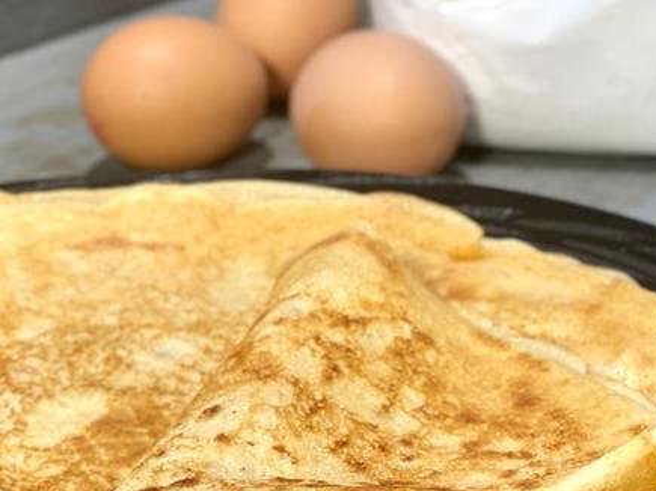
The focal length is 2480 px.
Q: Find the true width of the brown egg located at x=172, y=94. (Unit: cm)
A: 4.8cm.
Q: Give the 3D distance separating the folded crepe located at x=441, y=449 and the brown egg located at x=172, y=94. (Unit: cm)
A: 33.8cm.
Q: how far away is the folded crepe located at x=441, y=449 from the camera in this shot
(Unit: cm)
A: 47.4cm.
